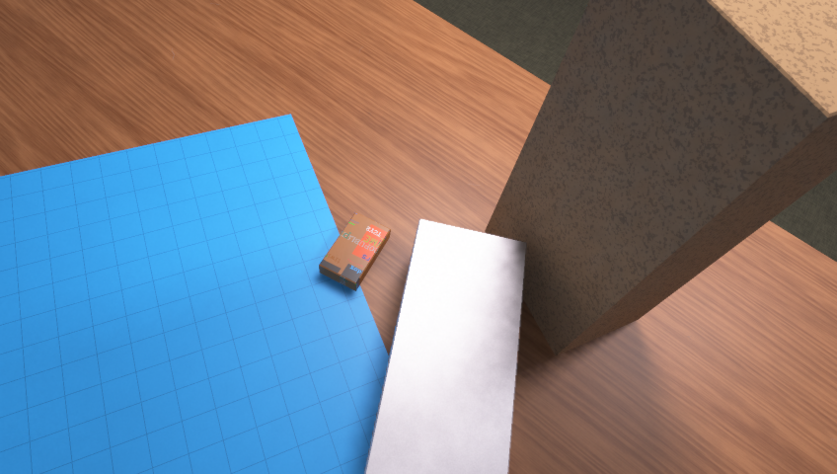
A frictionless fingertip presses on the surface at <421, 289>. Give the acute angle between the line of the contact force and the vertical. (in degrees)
Roughly 0 degrees.
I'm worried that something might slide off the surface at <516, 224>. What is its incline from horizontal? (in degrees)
Roughly 90 degrees.
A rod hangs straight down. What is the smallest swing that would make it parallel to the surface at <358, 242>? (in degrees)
Roughly 90 degrees.
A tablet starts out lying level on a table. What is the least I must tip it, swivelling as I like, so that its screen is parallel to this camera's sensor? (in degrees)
Roughly 31 degrees.
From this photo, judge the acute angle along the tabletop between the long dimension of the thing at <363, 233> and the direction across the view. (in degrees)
Roughly 64 degrees.
